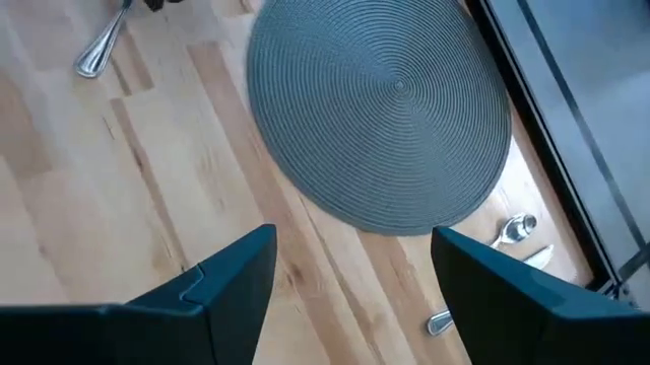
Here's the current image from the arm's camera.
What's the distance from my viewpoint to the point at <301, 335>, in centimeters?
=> ~33.2 cm
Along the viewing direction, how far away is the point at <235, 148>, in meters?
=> ~0.338 m
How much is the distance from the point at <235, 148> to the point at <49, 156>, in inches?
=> ~6.2 in
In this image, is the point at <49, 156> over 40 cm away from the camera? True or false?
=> False
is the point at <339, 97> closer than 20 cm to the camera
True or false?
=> False
